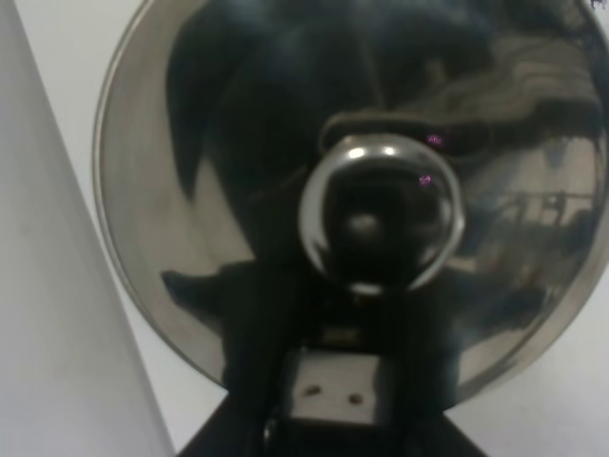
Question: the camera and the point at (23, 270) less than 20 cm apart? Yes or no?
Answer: no

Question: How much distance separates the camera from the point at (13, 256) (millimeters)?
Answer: 341

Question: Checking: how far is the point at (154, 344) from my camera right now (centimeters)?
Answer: 32.8

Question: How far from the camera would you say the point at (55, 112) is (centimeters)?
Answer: 33.5

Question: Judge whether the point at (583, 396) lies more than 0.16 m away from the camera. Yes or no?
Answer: yes

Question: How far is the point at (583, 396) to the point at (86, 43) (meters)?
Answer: 0.286

